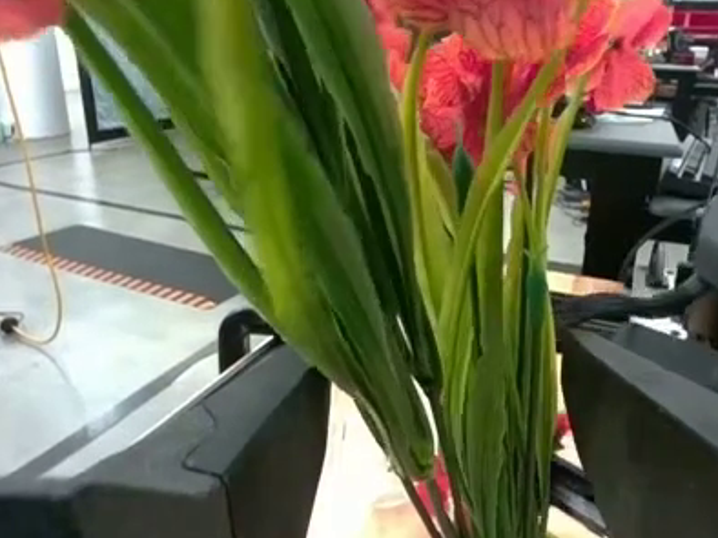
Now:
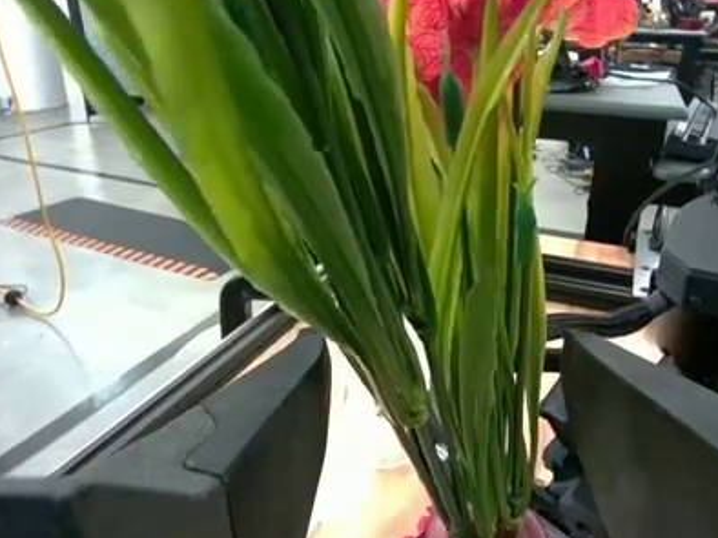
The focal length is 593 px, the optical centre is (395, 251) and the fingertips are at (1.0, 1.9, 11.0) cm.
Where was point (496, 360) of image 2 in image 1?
[506, 424]
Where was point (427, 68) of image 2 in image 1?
[442, 136]
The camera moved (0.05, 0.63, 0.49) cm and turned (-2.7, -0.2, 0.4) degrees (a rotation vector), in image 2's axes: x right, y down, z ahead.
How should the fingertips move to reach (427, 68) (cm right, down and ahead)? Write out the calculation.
Same point in image 1: (442, 136)
Lens distortion: small
With the camera's turn undone = (442, 136) rotated by (2.7, 0.2, -0.4) degrees = (444, 106)
Disparity in y = 106 - 68 = 38 px
Pixels from centre = 106 - 251 = -145 px
Depth = (focal length * move down - pixels from centre * move ahead) / disparity = (593 * 0.63 - (-145) * 0.49) / 38 = (373.59 - (-71.05)) / 38 = 444.64 / 38 = 11.7 cm
Right of the camera = (x - centre x) * depth / focal length = (427 - 395) * 11.7 / 593 = 0.6 cm
Down from the camera = (y - centre y) * depth / focal length = (68 - 251) * 11.7 / 593 = -3.6 cm
Offset = (right, down, depth) - fingertips = (0.6, -3.6, 11.7) - (1.0, 1.9, 11.0) = (-0.4, -5.5, 0.7) cm
Would the fingertips close on that exact spot? no
